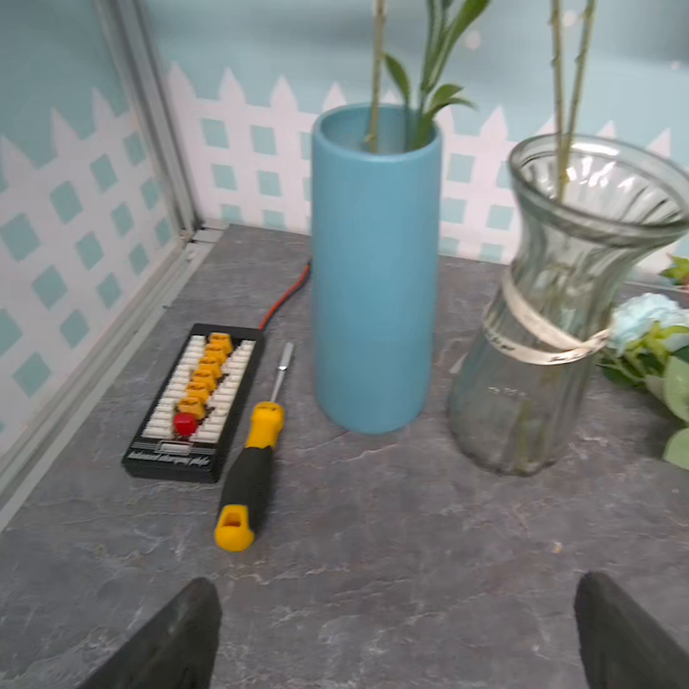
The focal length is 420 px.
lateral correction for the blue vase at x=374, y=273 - left
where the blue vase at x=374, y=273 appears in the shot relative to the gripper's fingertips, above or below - above
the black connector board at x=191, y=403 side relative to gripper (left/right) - left
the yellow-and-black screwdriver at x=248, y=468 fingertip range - 23cm
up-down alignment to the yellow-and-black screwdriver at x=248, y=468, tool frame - down 11cm
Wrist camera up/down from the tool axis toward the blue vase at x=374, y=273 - up
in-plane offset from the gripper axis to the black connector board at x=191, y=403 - left 16cm; down 9cm
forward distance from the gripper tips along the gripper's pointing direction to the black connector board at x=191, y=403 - 22cm
